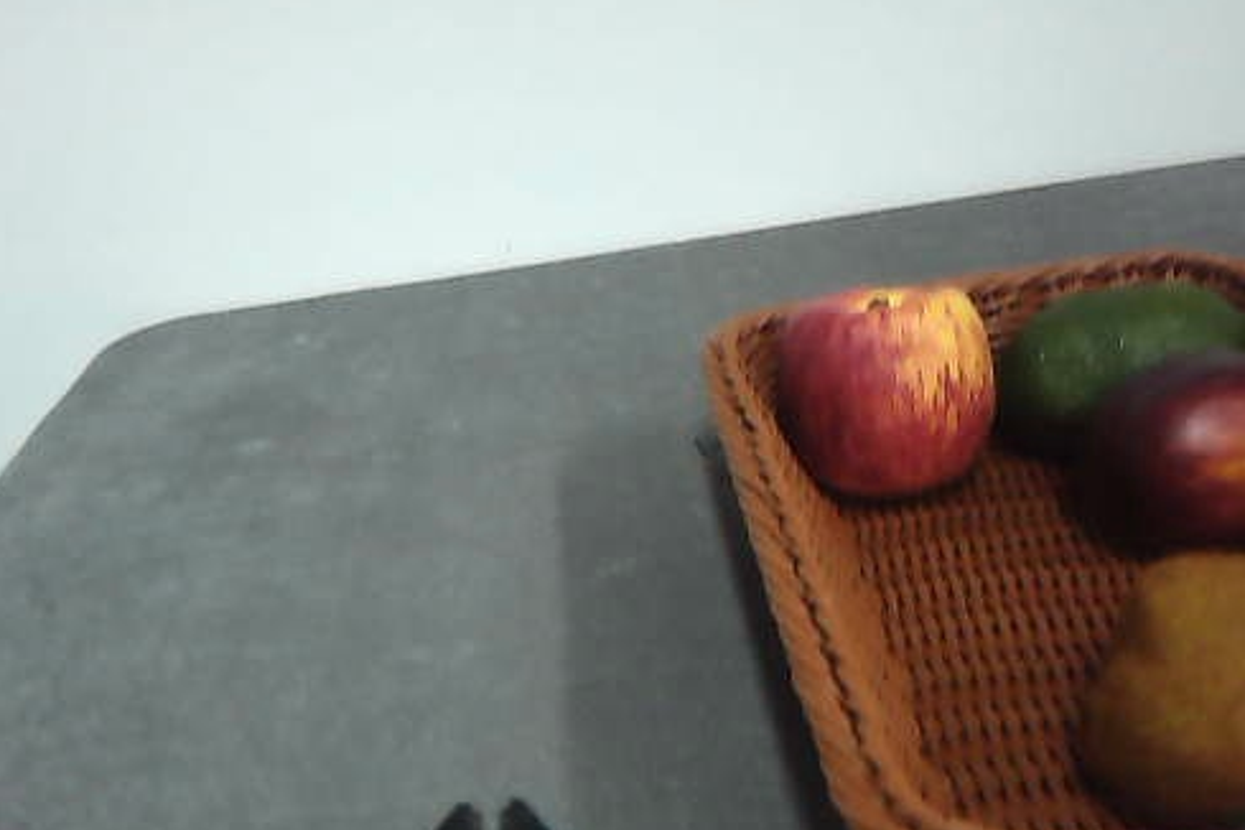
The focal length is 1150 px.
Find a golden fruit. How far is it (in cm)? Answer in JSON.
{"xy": [1192, 686], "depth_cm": 25.2}
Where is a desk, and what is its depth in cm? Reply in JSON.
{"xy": [248, 609], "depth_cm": 43.5}
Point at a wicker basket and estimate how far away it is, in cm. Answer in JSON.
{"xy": [856, 686], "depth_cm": 25.5}
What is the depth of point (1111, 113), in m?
0.688
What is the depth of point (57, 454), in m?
0.598
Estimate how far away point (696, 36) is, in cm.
66.2
